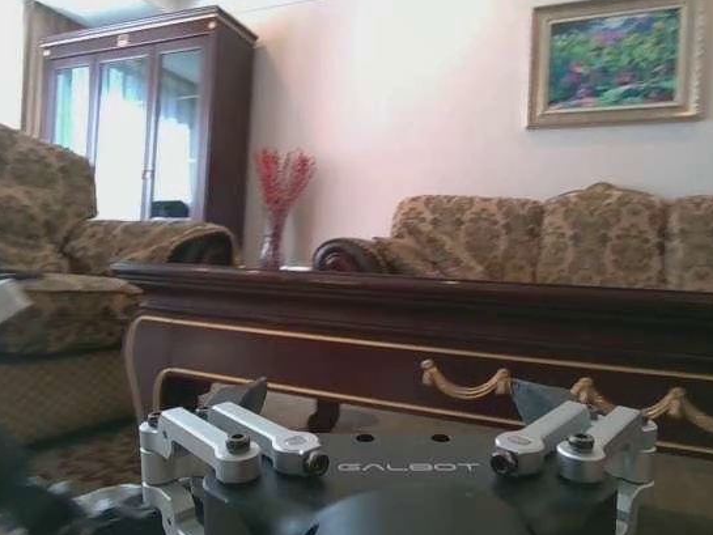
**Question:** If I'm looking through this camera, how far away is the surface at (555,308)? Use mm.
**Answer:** 678 millimeters.

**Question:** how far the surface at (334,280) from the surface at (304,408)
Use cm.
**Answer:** 122.1 centimeters.

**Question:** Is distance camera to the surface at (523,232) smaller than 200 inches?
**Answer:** Yes.

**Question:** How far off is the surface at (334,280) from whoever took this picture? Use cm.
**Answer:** 79.6 centimeters.

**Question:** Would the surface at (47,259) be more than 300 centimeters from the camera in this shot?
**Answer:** No.

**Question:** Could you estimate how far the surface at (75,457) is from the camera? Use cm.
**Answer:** 131.2 centimeters.

